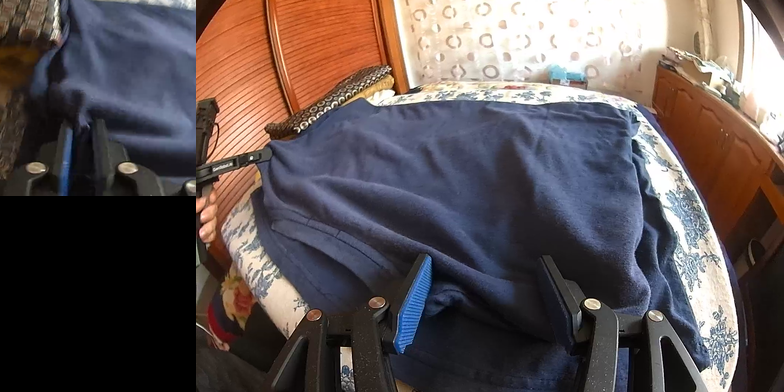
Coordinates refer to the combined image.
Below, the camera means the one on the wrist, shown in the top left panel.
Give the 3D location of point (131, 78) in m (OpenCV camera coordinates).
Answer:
(0.030, -0.017, 0.196)

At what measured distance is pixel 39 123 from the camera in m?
0.153

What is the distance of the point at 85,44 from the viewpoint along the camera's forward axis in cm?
18.9

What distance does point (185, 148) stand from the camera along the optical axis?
0.499 ft

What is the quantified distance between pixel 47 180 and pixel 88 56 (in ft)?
0.418

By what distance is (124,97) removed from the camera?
0.177 metres

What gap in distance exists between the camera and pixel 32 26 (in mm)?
144

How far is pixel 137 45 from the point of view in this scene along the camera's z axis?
0.747ft

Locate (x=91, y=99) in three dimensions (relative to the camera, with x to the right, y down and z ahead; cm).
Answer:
(-0.4, 0.1, 15.1)

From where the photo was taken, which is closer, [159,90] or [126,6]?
[159,90]

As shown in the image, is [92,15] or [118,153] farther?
[92,15]

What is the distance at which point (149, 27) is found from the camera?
257mm

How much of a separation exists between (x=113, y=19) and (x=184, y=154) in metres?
0.181

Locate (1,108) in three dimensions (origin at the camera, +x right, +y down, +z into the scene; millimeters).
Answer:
(-80, 11, 171)

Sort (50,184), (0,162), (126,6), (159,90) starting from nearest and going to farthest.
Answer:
(50,184) < (0,162) < (159,90) < (126,6)

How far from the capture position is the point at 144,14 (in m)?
0.290

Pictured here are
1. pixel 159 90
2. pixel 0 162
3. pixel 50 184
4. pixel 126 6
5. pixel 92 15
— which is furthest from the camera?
pixel 126 6

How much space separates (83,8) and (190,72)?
140 millimetres

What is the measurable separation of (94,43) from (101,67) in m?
0.031

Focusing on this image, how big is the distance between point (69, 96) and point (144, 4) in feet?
0.788

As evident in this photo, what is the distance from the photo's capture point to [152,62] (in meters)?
0.219

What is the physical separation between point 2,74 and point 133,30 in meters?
0.158

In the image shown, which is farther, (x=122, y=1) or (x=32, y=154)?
(x=122, y=1)
